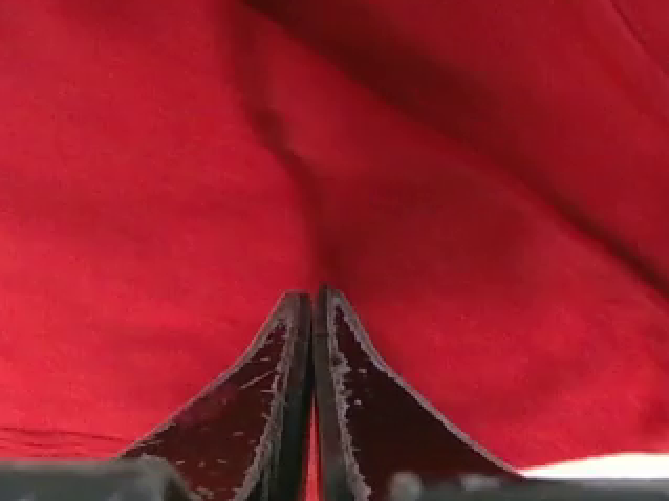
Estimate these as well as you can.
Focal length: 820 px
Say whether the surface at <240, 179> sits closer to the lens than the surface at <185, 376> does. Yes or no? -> yes
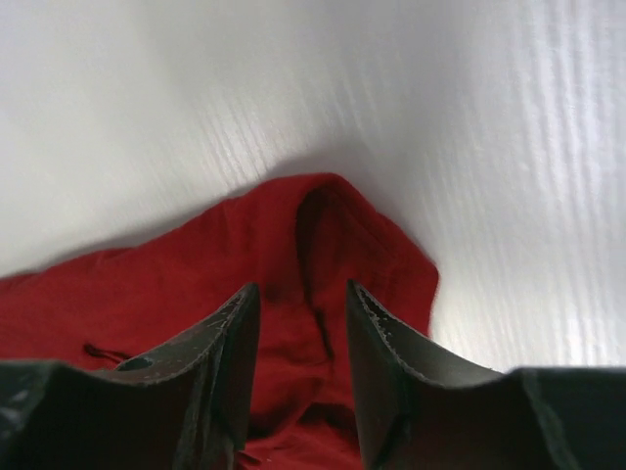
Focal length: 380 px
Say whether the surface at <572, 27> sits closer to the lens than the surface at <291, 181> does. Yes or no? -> yes
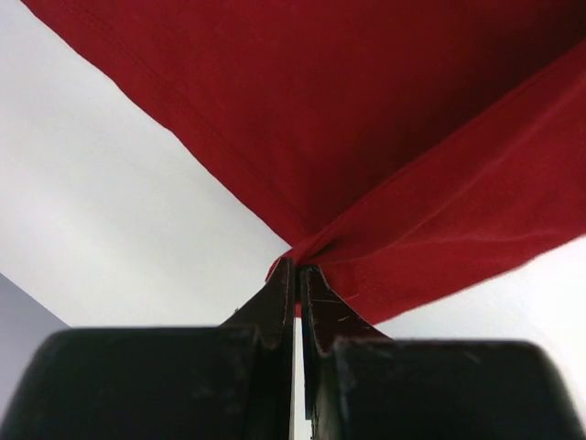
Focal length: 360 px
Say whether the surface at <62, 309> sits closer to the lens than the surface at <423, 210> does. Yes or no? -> no
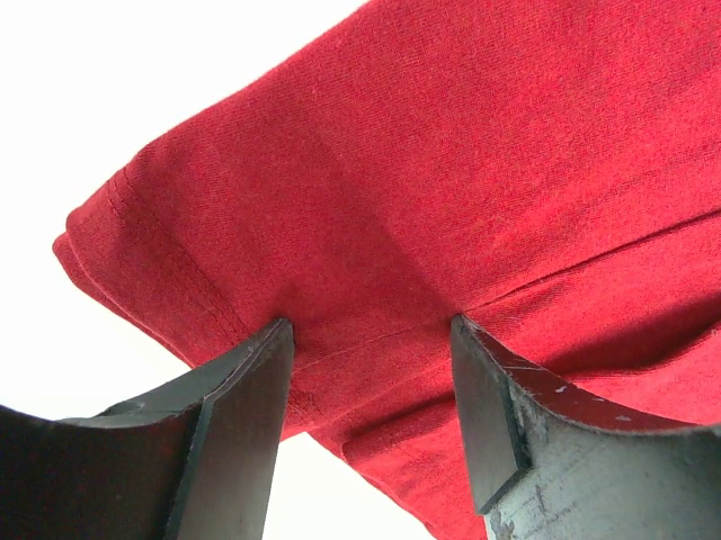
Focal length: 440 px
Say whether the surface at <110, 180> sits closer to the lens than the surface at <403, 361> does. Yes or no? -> yes
